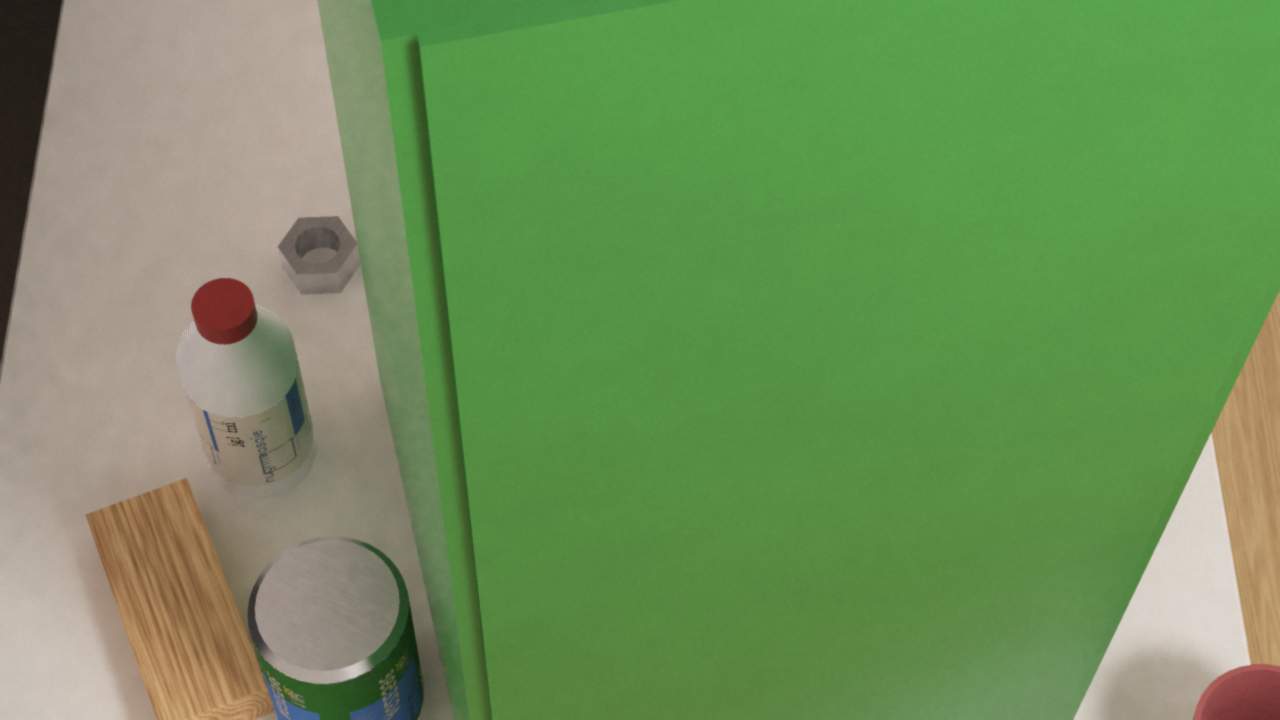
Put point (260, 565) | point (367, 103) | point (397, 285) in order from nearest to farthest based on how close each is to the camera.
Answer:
1. point (367, 103)
2. point (397, 285)
3. point (260, 565)

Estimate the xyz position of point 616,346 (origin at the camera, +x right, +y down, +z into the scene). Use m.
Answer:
(-0.007, -0.004, 0.638)

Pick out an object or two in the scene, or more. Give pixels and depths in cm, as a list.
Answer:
- can (336, 634): 99.6 cm
- nut (314, 238): 123.1 cm

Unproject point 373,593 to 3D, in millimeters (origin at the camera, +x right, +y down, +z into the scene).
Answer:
(-123, 107, 1007)

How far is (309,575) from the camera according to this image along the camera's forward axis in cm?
101.1

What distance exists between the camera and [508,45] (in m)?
0.513

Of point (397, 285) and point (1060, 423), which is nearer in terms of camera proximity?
point (397, 285)

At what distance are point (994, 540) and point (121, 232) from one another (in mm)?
616

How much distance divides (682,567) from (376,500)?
411mm

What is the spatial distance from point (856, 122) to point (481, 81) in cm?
10.8

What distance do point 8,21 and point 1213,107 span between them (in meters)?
0.994

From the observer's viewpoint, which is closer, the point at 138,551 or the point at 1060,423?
the point at 1060,423

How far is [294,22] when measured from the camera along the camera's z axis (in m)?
1.326

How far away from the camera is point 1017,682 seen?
0.958 meters

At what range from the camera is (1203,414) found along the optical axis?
774mm

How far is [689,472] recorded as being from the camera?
71.6 centimetres

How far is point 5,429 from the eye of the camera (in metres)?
1.175

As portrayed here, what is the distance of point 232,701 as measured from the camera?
1063 millimetres
